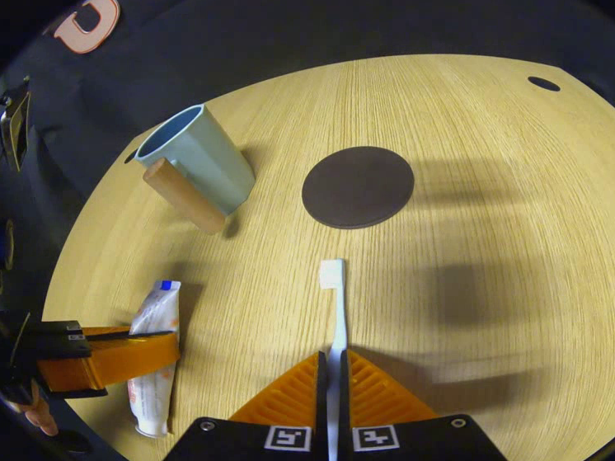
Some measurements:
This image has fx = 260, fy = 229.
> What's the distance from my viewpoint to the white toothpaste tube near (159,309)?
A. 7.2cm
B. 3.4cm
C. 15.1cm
C.
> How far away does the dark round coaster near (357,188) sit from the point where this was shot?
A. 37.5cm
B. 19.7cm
B.
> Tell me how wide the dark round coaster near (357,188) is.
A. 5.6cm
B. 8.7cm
B.
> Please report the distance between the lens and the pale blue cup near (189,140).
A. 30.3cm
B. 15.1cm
B.
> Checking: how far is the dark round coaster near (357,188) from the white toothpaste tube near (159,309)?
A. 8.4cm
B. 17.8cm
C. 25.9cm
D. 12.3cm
B.
